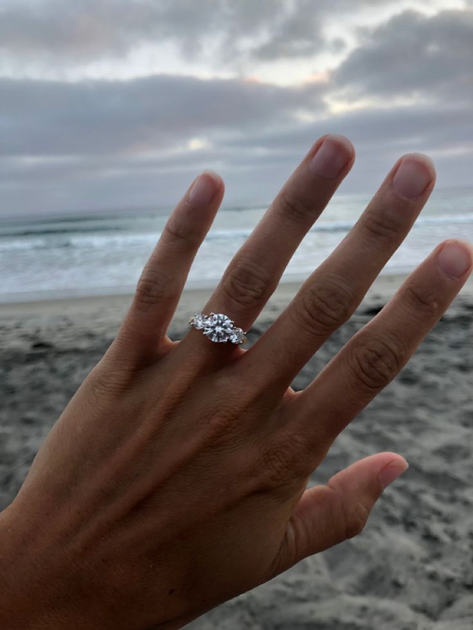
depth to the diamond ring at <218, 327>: 242 mm
